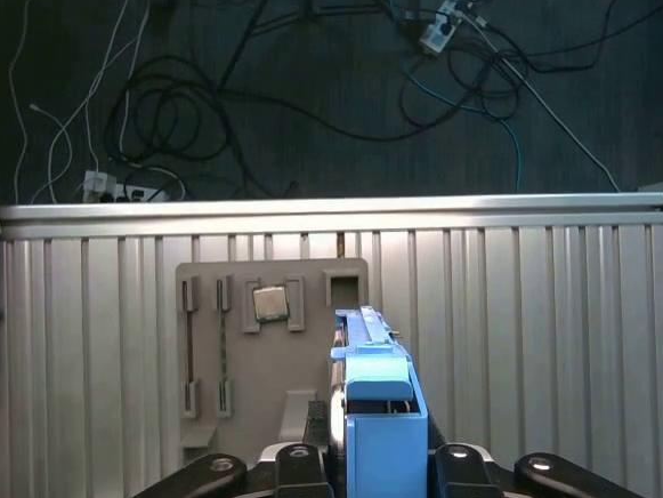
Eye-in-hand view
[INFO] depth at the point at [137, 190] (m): 1.35
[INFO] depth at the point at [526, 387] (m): 0.51
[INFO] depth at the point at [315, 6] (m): 1.38
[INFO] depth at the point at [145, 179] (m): 1.36
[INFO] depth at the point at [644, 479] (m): 0.50
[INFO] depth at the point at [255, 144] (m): 1.37
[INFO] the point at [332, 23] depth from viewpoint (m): 1.38
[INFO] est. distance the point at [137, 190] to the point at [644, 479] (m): 1.33
